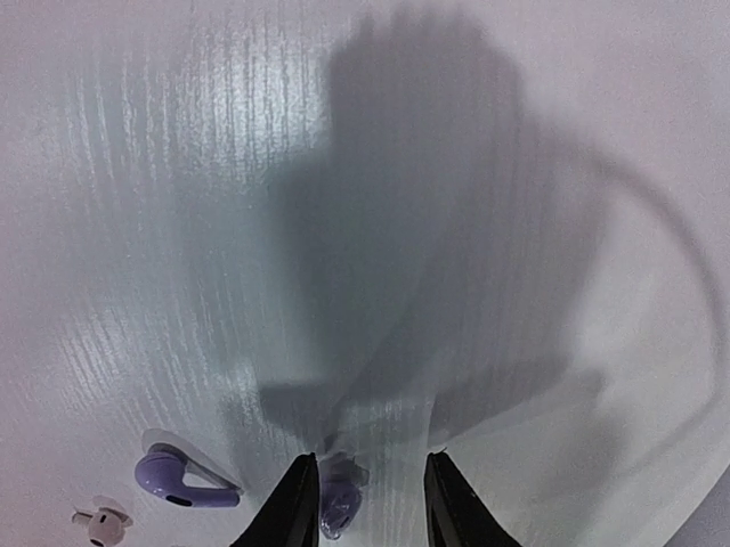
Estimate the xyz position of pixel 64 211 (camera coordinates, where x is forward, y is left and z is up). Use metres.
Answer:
(0.070, 0.069, 0.014)

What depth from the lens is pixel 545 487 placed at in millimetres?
122

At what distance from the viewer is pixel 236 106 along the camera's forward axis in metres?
0.067

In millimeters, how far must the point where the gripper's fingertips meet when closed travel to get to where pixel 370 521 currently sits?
44

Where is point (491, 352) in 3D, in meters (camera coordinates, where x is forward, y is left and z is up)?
(0.093, -0.031, -0.020)

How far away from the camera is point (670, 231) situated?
0.279ft

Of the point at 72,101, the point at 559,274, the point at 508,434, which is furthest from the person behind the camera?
the point at 508,434

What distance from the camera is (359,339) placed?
88 mm

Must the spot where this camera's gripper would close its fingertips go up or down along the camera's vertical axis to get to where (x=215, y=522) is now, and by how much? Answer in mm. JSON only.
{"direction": "down", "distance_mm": 39}

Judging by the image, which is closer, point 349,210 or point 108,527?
point 349,210

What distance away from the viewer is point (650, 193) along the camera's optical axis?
8.0 centimetres

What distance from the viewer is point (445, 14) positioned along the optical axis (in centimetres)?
6.3

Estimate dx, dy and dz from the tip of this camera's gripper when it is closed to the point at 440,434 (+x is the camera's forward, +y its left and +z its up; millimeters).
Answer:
(10, -20, 6)

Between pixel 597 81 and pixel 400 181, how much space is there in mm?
51

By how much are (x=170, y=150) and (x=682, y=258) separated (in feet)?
0.445

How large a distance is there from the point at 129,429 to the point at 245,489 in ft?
0.135

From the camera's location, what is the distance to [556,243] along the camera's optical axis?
83 mm

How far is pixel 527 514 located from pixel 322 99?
6.47 inches

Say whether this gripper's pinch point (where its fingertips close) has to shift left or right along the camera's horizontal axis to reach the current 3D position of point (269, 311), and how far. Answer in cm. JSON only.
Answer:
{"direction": "left", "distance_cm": 2.3}

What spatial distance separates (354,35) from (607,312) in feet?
0.304

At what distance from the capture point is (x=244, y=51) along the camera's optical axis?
0.063m

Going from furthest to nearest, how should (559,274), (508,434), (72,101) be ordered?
(508,434) → (559,274) → (72,101)

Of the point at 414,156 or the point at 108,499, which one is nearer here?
the point at 414,156

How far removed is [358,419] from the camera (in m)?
0.098

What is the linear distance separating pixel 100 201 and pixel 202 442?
2.80 inches

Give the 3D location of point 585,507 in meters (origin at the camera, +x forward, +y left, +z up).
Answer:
(0.136, -0.100, -0.108)

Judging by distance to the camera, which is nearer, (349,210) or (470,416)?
(349,210)
